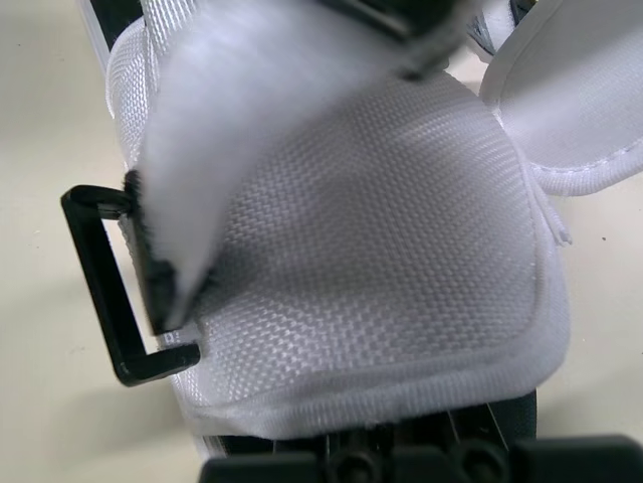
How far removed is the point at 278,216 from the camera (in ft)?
0.277

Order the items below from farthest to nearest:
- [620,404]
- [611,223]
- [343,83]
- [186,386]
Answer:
[611,223], [620,404], [186,386], [343,83]

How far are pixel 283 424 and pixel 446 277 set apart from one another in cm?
4.2

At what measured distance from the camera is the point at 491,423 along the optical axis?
0.233 ft

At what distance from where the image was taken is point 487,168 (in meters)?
0.090

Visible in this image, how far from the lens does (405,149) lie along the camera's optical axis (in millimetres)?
85

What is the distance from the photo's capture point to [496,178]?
0.090m

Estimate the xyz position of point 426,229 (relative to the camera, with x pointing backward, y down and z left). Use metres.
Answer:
(-0.081, -0.003, -0.021)

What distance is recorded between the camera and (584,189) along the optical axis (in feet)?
0.354

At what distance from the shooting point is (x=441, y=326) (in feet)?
0.245

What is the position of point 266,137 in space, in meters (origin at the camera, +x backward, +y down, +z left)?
(-0.068, -0.018, 0.010)

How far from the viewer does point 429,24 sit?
2.84 inches

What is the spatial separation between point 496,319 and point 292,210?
47 millimetres

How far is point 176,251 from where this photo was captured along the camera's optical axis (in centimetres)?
8.6

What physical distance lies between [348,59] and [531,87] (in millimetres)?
66

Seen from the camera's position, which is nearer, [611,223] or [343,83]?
[343,83]

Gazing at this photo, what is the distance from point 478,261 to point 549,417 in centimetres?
7.0

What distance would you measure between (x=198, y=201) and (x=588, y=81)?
10.1cm

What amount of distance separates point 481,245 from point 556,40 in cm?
6.0

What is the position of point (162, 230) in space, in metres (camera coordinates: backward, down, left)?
(-0.086, -0.003, 0.035)

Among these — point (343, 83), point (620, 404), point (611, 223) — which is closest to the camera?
point (343, 83)

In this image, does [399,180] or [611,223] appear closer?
[399,180]
